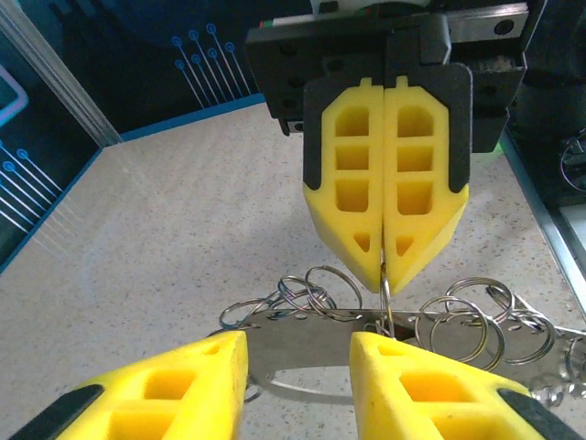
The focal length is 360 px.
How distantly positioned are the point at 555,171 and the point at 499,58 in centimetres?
23.6

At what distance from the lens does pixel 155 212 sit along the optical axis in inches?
20.09

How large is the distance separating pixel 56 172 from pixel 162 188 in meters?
0.306

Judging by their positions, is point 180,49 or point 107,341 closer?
point 107,341

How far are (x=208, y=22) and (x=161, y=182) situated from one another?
0.301m

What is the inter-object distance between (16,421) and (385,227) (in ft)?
1.356

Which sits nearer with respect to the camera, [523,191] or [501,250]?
[501,250]

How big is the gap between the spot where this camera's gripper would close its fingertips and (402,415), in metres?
0.040

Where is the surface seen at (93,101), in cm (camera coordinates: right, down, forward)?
(-43.0, -25.5, 76.2)

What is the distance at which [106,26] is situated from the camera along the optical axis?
64.8 cm

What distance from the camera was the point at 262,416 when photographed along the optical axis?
0.261m

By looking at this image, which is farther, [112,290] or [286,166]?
[286,166]

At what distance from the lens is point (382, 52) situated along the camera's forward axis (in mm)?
120

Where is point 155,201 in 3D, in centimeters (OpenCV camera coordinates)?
(-20.7, -2.7, 53.3)

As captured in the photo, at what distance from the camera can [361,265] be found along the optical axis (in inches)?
4.28

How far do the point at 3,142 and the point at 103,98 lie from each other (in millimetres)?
214

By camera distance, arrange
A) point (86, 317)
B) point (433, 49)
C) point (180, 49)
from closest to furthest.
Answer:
point (433, 49)
point (86, 317)
point (180, 49)

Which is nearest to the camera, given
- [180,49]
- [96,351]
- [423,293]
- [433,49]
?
[433,49]

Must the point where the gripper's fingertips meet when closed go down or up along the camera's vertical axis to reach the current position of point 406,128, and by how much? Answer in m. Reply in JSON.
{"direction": "up", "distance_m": 0.063}

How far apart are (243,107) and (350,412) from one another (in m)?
0.570

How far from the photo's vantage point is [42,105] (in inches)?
27.26

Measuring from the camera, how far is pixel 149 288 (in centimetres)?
40.2

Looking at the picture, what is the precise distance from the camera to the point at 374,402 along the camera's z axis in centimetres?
6.7

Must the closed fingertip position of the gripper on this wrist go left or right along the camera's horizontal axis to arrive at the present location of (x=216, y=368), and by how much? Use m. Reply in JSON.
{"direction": "left", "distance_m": 0.017}

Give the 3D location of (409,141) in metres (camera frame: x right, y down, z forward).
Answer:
(0.035, -0.023, 0.107)

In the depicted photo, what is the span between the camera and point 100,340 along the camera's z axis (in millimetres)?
371

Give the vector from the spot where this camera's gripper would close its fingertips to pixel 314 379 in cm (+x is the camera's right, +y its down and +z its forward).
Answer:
(1.5, 8.6, 17.4)
